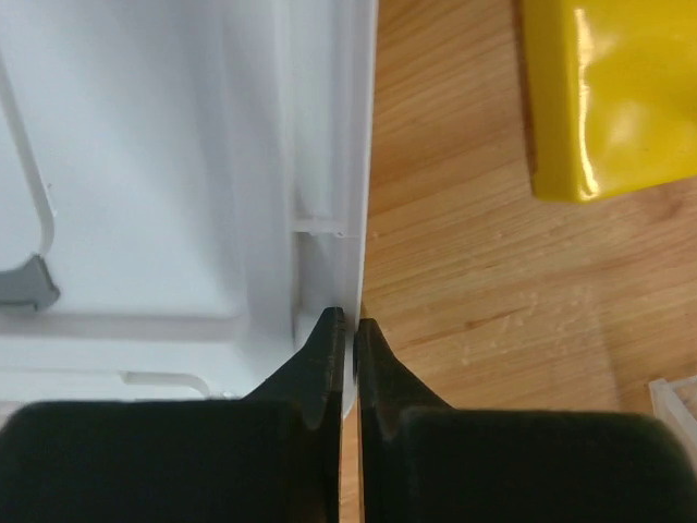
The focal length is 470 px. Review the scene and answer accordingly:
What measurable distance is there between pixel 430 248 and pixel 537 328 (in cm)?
4.8

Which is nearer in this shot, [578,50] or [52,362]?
[578,50]

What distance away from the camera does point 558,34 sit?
97 millimetres

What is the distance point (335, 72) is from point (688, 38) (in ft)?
0.251

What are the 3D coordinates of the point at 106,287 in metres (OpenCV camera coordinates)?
(-0.077, 0.008, 0.150)

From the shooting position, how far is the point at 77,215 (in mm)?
137

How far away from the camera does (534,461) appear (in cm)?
3.1

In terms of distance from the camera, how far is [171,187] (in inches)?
5.19

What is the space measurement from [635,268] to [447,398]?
7.6 cm

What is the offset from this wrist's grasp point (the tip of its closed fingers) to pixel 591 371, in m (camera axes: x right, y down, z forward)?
(0.084, 0.018, 0.014)

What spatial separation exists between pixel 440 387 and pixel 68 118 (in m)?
0.142

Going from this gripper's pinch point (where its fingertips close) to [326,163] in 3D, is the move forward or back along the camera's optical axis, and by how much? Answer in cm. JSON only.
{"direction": "back", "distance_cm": 2.1}

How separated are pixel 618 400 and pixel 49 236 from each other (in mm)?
200

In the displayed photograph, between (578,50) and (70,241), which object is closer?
(578,50)

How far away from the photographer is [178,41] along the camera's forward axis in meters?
0.112

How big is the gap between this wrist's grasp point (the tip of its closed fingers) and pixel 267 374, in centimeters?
3.6

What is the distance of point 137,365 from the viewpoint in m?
0.162

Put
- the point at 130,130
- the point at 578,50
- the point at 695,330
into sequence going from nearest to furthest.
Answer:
the point at 578,50
the point at 130,130
the point at 695,330

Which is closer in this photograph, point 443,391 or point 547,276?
point 547,276

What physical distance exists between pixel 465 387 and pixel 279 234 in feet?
0.288

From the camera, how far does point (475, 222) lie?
0.135 metres

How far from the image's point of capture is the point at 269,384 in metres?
0.090

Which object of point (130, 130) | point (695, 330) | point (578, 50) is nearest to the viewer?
point (578, 50)

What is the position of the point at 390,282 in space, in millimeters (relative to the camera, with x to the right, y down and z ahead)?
(13, 7, 146)

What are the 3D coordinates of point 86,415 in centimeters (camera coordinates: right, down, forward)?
(-1.9, 1.1, 3.3)

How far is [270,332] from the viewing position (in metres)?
0.153

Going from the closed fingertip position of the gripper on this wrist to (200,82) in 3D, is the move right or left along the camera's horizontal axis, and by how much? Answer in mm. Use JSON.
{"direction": "left", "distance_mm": 38}
